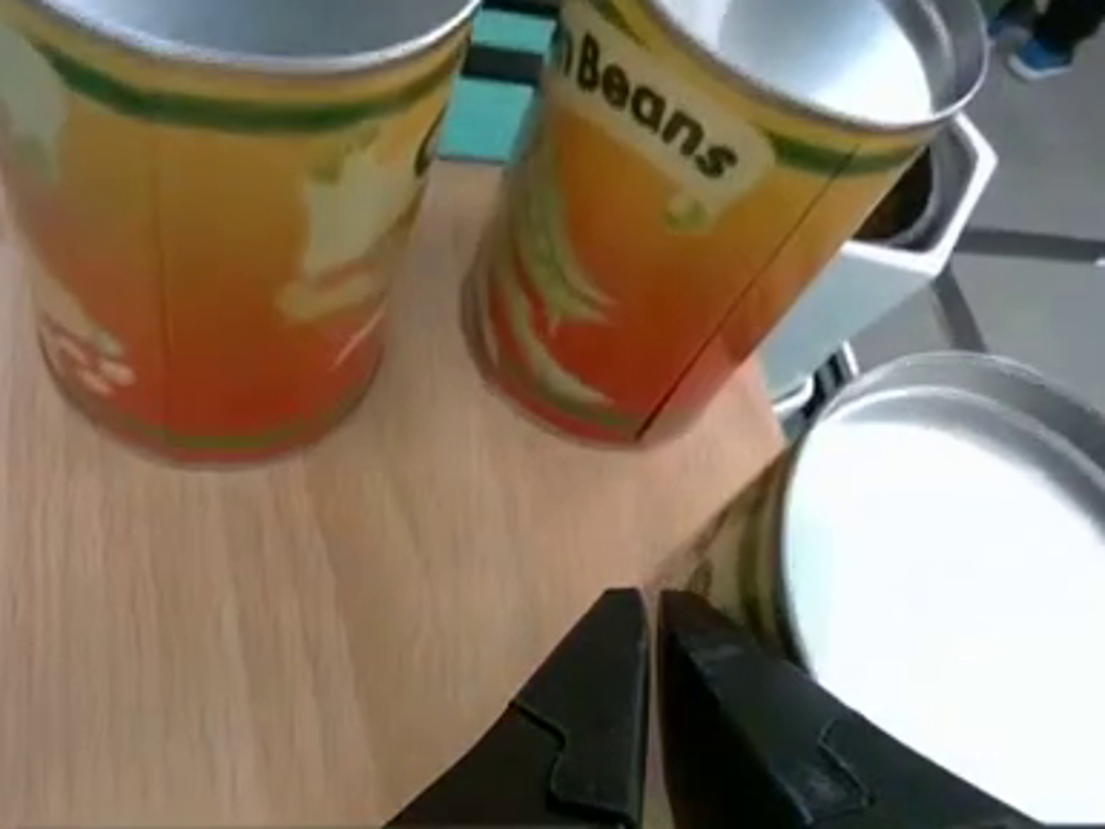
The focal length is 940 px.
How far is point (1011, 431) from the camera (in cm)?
12.8
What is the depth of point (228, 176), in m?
0.116
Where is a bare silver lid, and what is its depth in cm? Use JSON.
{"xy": [271, 18], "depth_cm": 10.8}
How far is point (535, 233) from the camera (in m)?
0.175
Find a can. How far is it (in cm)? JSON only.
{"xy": [747, 98], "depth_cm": 13.2}
